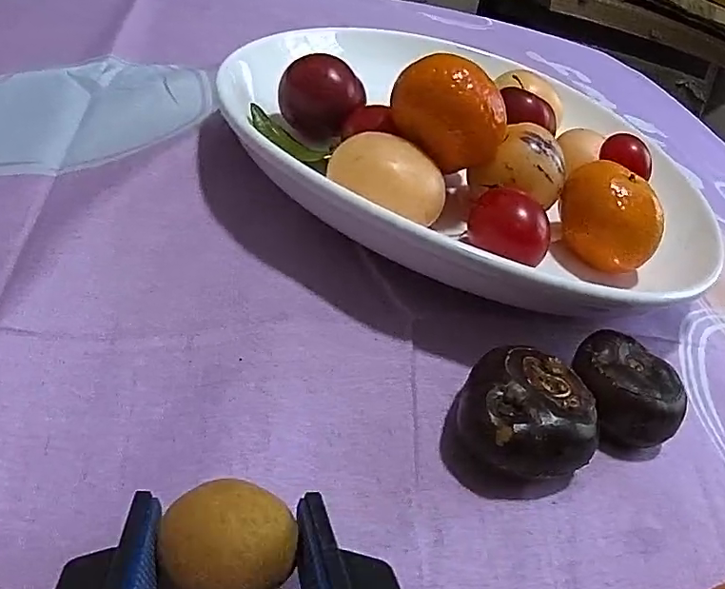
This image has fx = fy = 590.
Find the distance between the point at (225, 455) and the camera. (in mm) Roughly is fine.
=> Approx. 144 mm.
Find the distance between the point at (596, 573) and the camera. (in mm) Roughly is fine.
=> Approx. 142 mm.
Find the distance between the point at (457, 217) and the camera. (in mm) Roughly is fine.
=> Approx. 242 mm.
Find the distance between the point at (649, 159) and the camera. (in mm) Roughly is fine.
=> Approx. 249 mm.
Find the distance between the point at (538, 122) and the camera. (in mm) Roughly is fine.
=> Approx. 281 mm.
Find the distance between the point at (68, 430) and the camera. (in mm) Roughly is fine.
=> Approx. 138 mm.
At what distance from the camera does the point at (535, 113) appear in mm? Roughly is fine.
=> Approx. 281 mm.
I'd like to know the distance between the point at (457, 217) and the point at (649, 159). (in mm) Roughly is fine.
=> Approx. 104 mm.
